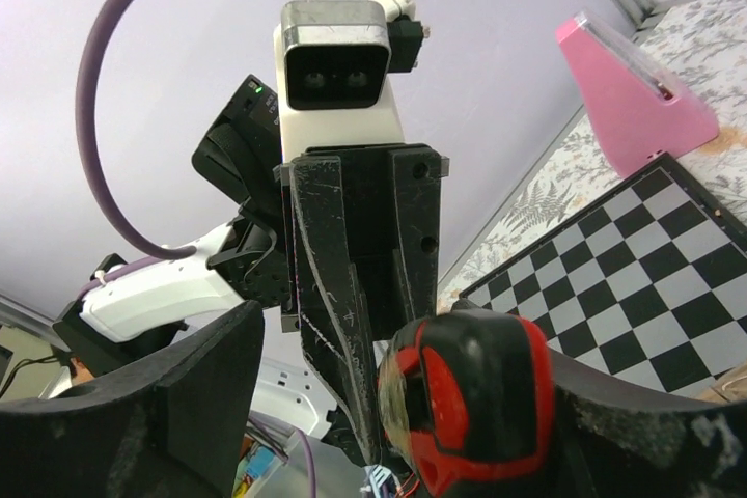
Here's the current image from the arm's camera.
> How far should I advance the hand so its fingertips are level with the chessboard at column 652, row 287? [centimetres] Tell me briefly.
Roughly 16.9 cm ahead of the tips.
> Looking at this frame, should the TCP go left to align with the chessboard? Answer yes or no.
no
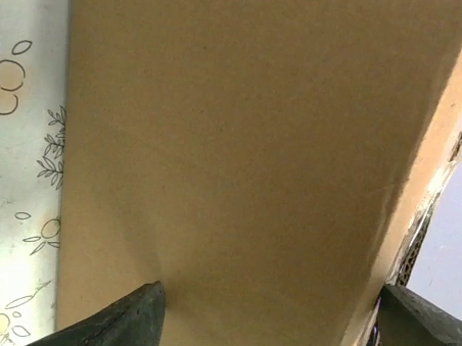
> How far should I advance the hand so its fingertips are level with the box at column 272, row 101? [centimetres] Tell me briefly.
Roughly 1.5 cm ahead of the tips.
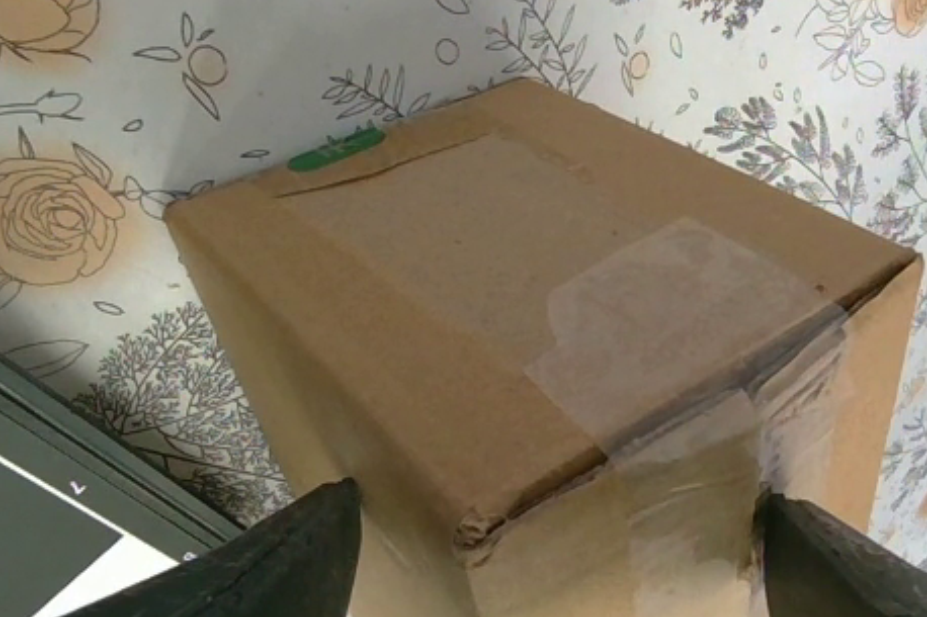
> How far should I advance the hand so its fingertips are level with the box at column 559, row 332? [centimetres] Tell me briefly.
Roughly 0.7 cm ahead of the tips.
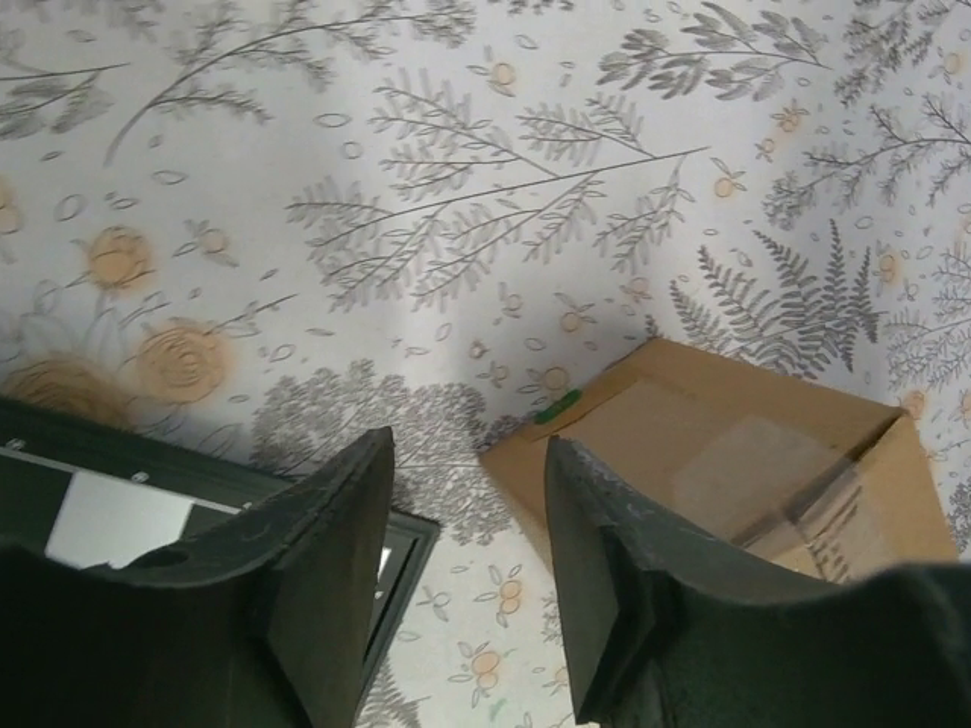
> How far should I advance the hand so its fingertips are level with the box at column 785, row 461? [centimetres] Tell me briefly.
Roughly 1.6 cm ahead of the tips.
